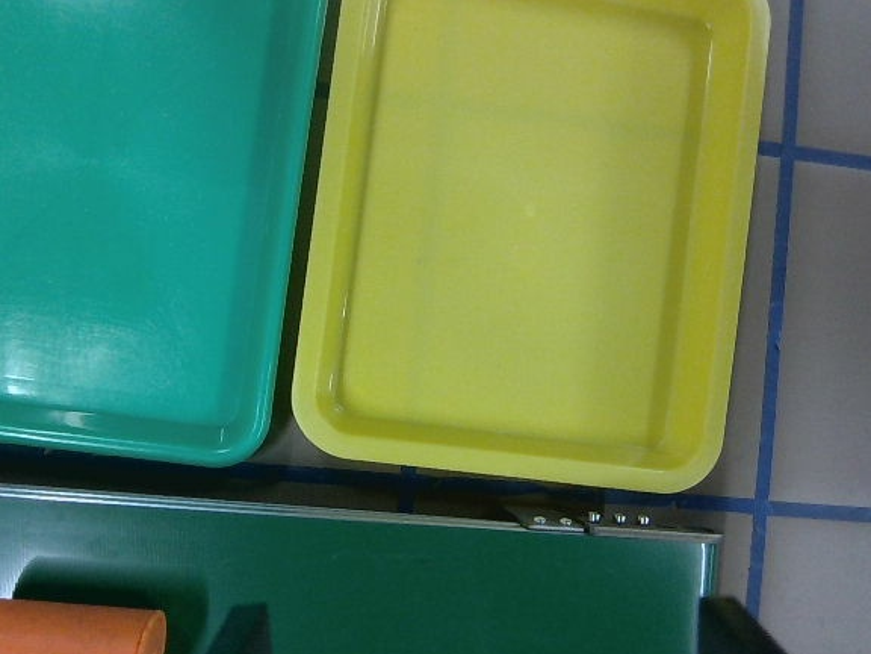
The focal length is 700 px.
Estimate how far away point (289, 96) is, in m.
0.416
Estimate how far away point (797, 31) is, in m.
0.469
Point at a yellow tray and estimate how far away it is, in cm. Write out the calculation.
Position in the image: (525, 277)
Edge pixels: (317, 201), (742, 249)
Size in the image = √((742 - 317)² + (249 - 201)²) = 428 px
Actual size ≈ 26.1 cm
Depth = focal length × actual size / size in the image = 700 × 26.1 / 428 = 42.7 cm
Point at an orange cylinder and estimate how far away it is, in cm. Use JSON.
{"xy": [38, 653], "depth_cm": 33.5}
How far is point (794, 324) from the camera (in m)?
0.468
